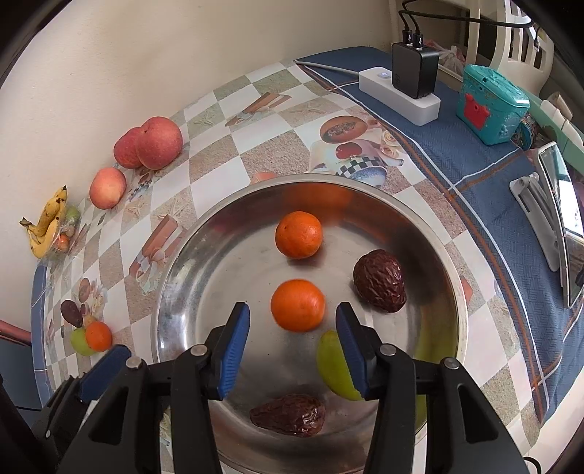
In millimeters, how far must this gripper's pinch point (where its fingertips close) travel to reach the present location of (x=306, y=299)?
14

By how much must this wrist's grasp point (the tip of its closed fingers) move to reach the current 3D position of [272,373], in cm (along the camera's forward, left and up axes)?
(2.3, 1.5, -5.7)

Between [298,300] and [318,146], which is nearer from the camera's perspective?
[298,300]

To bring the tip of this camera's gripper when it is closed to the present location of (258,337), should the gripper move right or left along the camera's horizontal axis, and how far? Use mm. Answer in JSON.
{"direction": "left", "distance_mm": 26}

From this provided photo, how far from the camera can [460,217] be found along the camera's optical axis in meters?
0.152

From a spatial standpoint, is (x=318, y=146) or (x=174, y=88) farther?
(x=174, y=88)

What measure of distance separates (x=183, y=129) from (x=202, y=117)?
0.129 feet

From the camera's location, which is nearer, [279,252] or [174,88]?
[279,252]

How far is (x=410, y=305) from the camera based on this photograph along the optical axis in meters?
0.143

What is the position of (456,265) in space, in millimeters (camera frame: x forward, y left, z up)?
(143, -131, -12)

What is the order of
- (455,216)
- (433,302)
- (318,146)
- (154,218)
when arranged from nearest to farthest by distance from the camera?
(433,302)
(455,216)
(318,146)
(154,218)

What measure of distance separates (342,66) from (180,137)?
296mm

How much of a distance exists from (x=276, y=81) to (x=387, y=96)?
0.184 metres

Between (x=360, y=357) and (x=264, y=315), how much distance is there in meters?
0.110

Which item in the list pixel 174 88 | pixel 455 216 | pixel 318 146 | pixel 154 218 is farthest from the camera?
pixel 174 88

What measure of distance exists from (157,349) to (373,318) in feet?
0.564

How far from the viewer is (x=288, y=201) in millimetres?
180

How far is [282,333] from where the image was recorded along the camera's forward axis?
0.163 m

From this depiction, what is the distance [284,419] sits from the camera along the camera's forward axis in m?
0.112

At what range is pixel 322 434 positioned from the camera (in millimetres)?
125

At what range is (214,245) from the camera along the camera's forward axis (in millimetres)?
187

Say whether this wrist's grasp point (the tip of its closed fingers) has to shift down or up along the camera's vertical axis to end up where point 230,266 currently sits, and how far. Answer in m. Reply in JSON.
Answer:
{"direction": "up", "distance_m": 0.022}

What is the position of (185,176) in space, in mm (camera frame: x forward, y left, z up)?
(245, 131, 92)

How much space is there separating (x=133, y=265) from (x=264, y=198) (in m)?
0.186

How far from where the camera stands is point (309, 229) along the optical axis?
0.512 ft

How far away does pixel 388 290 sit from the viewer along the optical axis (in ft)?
0.424

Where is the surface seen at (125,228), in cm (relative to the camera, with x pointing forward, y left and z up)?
(24.7, 22.9, 3.0)
